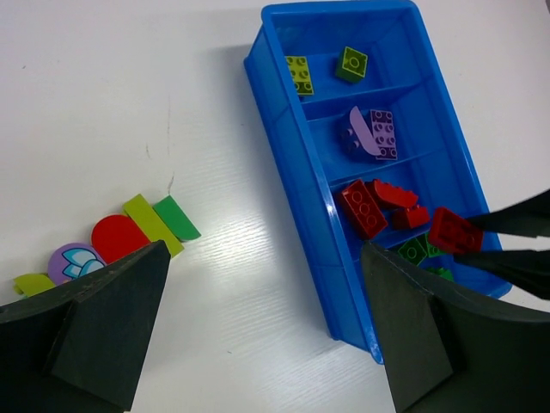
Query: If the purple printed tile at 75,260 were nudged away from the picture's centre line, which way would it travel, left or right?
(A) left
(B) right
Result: A
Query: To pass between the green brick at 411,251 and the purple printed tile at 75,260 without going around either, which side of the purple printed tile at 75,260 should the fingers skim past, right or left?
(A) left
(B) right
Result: B
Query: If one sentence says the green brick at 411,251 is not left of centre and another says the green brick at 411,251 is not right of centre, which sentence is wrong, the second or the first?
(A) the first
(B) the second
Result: B
